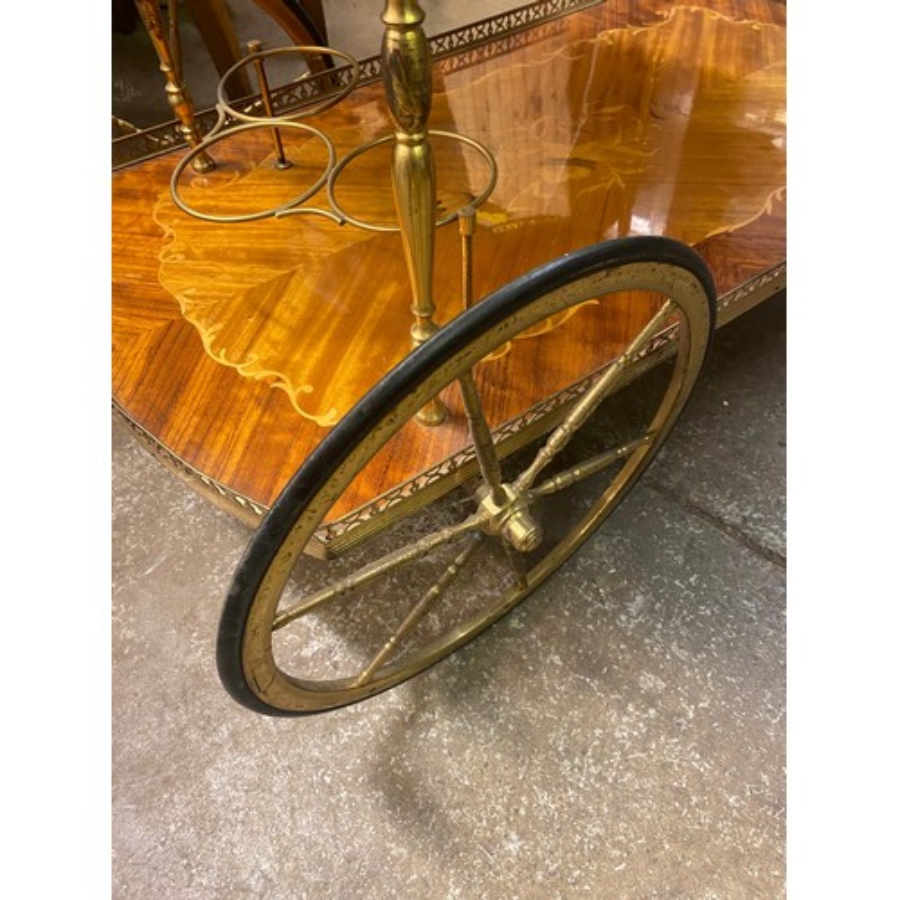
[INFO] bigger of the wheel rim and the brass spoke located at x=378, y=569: The wheel rim
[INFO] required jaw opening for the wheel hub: 0.9 inches
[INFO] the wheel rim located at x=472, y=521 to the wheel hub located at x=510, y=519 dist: 0.7 inches
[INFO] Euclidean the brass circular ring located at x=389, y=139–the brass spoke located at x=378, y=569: 10.2 inches
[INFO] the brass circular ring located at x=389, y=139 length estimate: 3.6 inches
